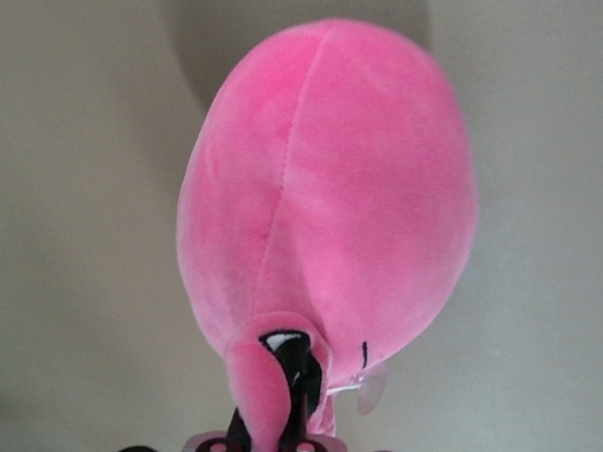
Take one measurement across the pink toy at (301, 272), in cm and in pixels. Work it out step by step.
Physical span ≈ 12.6 cm
Edge pixels: (189, 301), (474, 229)
Apparent span = √((474 - 189)² + (301 - 229)²) = 294 px
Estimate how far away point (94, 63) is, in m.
0.300
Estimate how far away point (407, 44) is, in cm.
20.1
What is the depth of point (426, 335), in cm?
39.9
